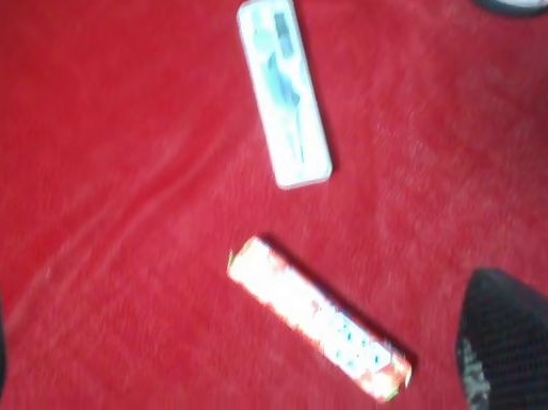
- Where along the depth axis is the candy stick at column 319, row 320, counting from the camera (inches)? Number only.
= 16.3
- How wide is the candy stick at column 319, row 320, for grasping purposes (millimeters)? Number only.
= 31
